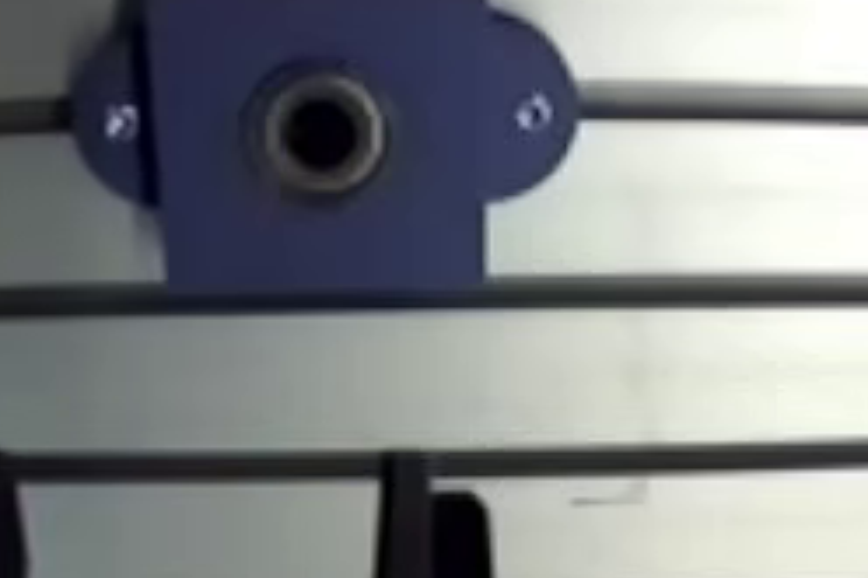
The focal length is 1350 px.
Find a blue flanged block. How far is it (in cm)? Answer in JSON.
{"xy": [320, 103], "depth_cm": 29.3}
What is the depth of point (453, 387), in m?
0.351
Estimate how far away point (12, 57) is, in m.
0.309
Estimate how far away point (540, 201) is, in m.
0.329
